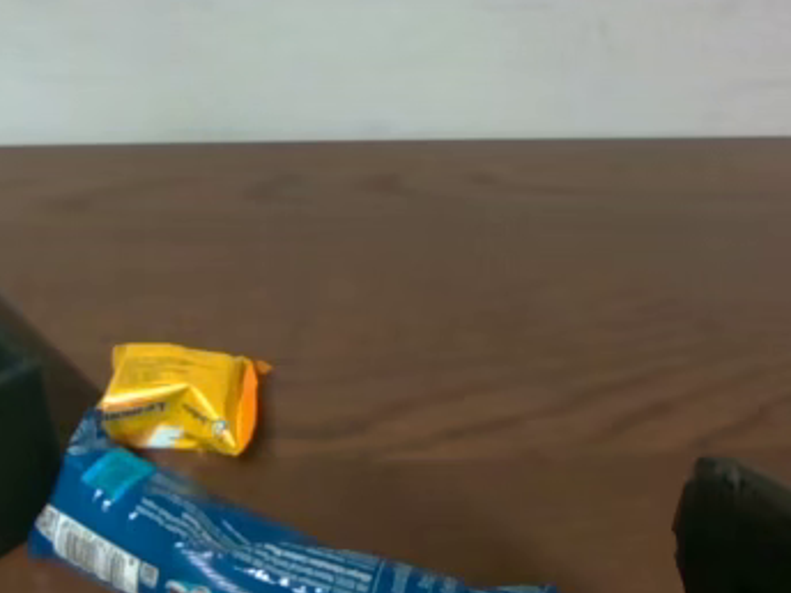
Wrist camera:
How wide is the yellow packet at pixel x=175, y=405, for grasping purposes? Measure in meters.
0.041 meters
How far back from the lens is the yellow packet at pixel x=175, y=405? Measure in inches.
12.1 inches
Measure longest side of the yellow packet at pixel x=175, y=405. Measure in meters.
0.062 meters
